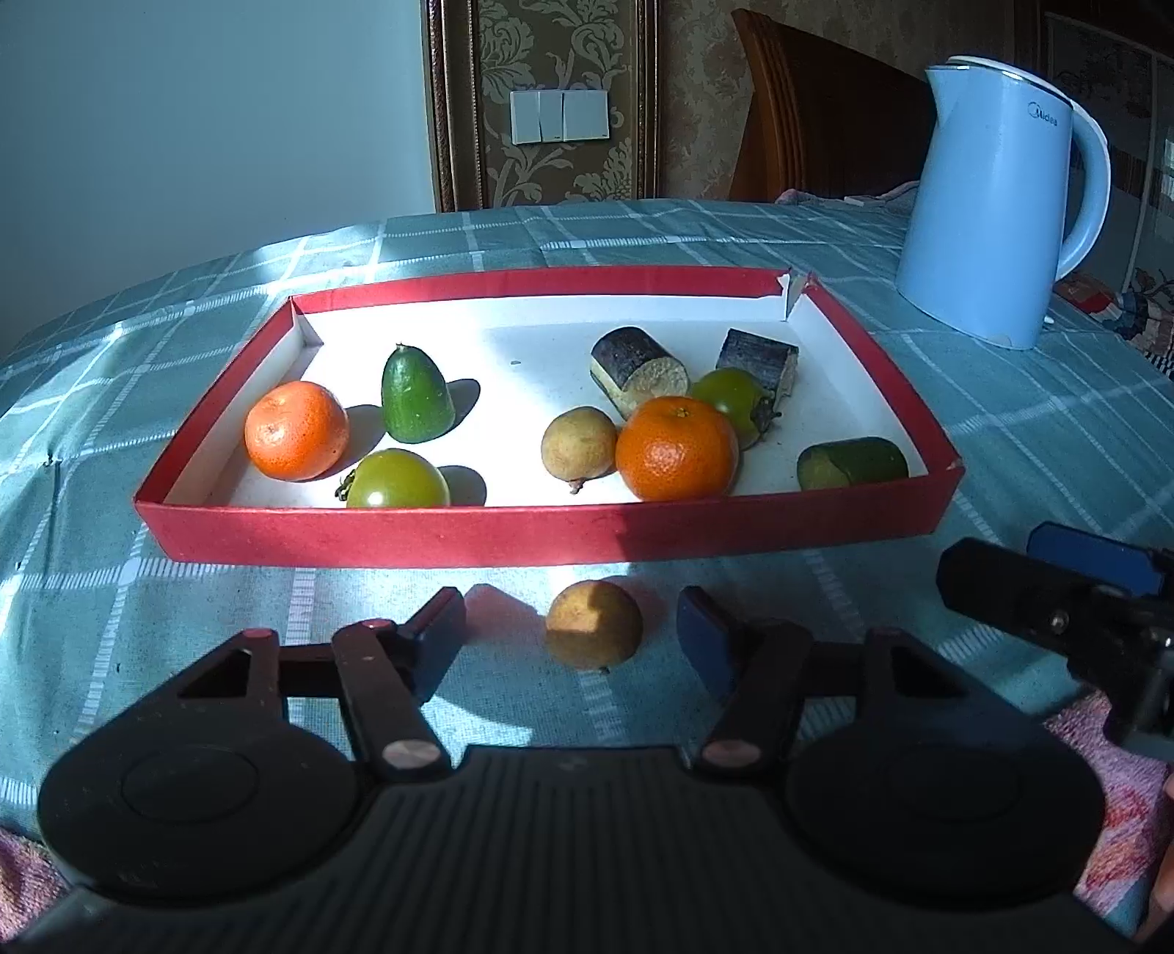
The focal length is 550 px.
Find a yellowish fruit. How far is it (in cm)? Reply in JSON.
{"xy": [593, 621], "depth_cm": 14.0}
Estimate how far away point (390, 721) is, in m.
0.065
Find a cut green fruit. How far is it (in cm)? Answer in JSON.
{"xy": [417, 402], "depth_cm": 22.3}
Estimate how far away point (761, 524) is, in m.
0.168
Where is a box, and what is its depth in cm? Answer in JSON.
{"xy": [515, 336], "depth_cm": 30.5}
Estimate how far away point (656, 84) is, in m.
0.781
